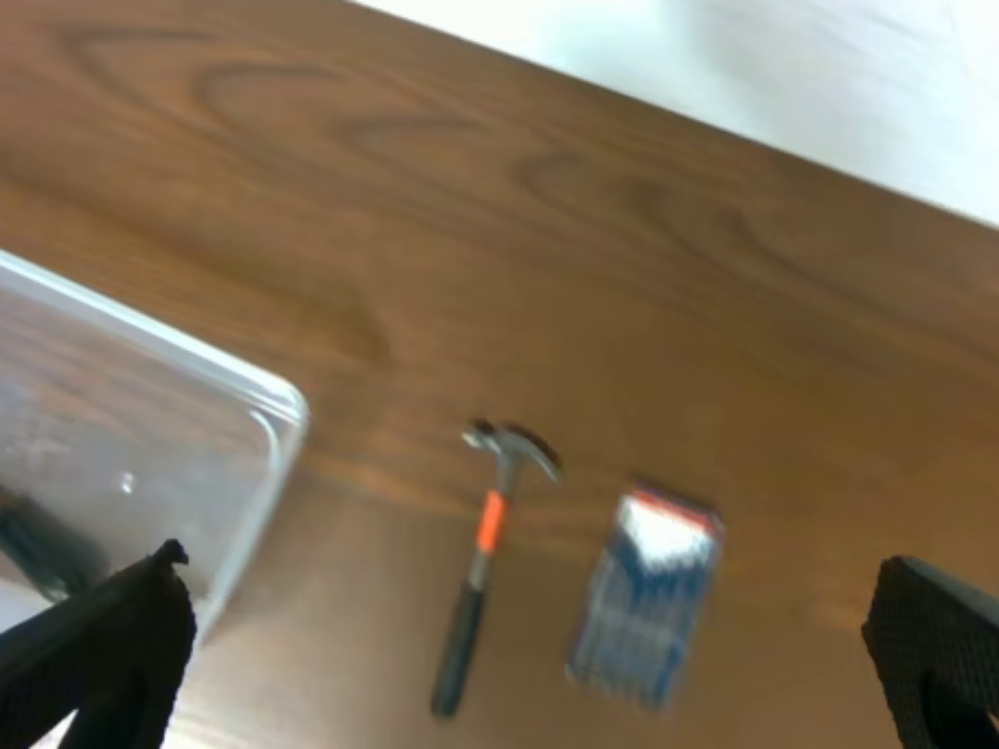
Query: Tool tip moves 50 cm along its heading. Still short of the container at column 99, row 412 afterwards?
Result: No
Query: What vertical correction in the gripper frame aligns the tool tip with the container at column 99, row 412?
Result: Move 15.1 cm down.
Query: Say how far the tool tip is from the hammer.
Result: About 39.6 cm straight-line.
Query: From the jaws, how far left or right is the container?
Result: For the container: 27.4 cm left.
